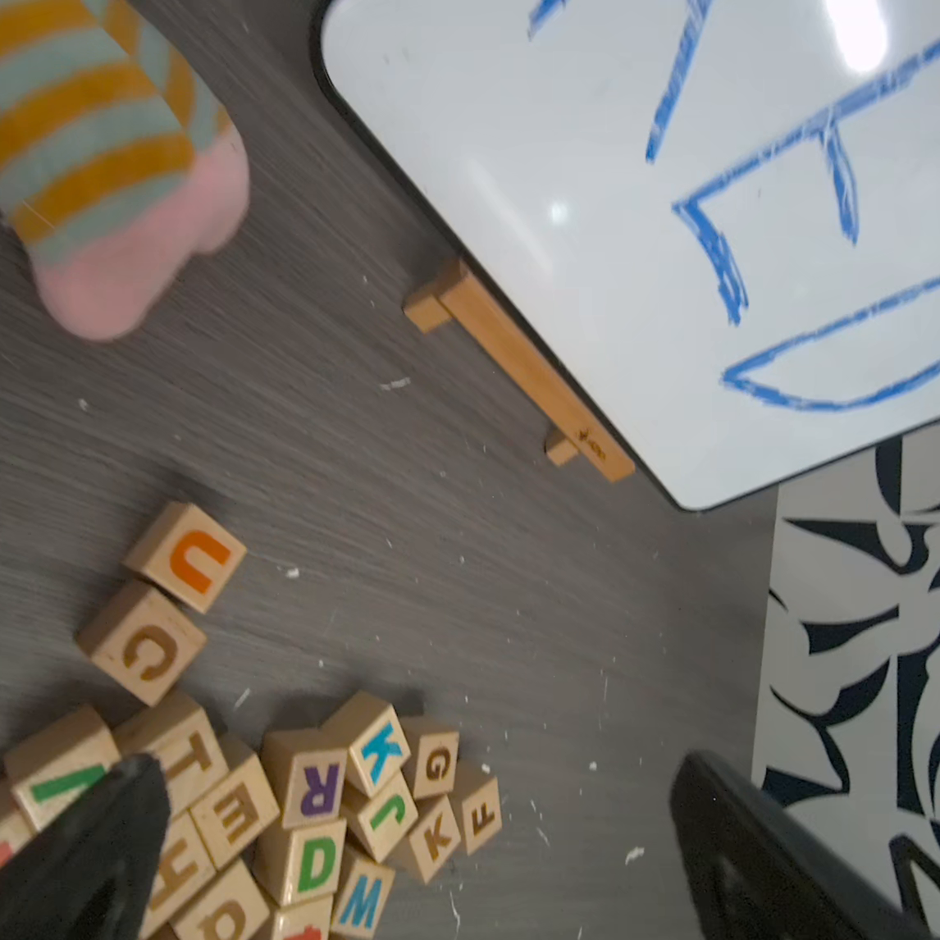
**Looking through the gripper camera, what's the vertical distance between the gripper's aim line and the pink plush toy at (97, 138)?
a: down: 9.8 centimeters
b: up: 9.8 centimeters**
b

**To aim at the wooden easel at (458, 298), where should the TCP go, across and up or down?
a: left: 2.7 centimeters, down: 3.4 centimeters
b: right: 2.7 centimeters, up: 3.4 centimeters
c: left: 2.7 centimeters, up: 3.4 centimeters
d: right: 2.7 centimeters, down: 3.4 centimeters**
b

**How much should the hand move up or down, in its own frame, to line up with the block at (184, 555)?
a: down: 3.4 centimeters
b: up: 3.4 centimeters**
a

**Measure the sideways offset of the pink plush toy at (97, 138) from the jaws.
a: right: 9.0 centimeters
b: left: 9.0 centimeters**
b

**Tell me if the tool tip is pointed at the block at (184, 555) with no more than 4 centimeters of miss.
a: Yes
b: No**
b

